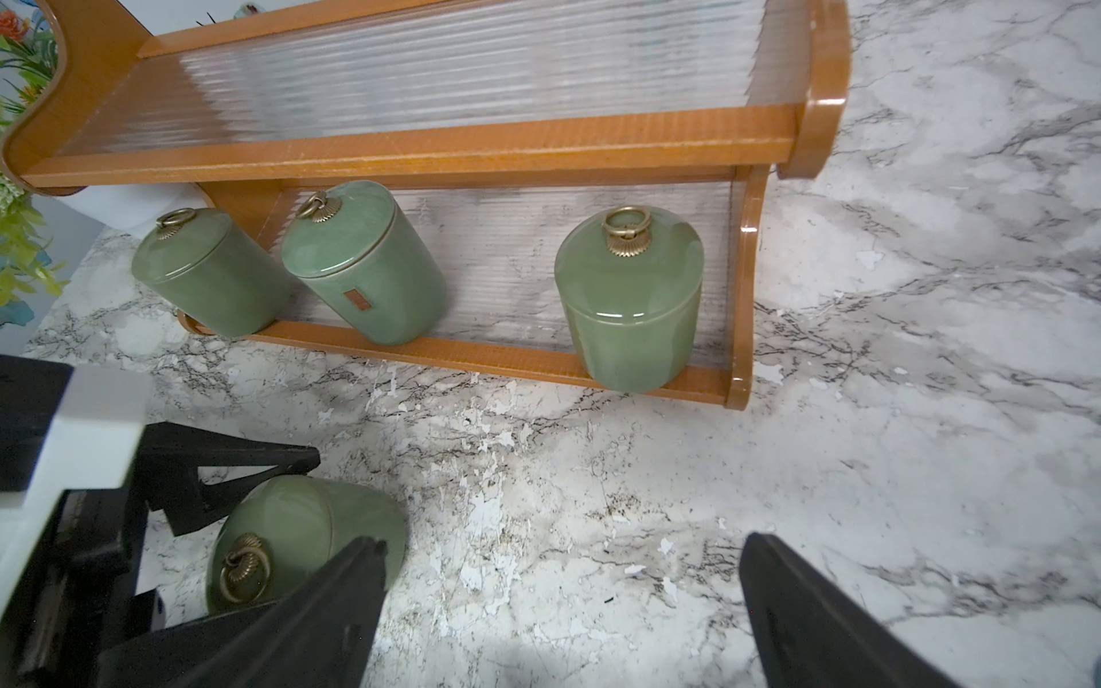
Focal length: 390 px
[request] Measure longest side of the sage green tea canister at [628, 264]. [inches] Number only.
[reply] 3.8
[request] Can you measure the straddled green canister at [196, 261] to the sage green tea canister at [628, 264], in inches? Number only.
[reply] 12.2
[request] What's the distance from my viewpoint to the sage green tea canister at [628, 264], in inches? Number only.
[reply] 7.3
[request] Is the sage green tea canister at [628, 264] more than 1 inch wide, edge to edge?
[reply] yep
[request] How far is the straddled green canister at [196, 261] from where the picture was taken, in inches? Number only.
[reply] 10.9
